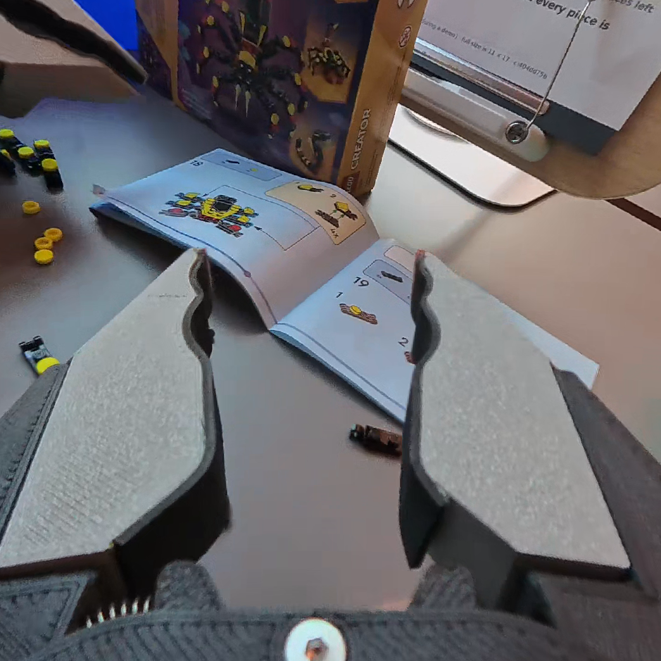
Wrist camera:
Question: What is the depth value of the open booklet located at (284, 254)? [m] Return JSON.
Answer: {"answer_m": 0.250}

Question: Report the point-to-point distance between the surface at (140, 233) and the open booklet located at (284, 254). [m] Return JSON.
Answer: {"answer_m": 0.080}

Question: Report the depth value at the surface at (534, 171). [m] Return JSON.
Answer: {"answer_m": 0.287}

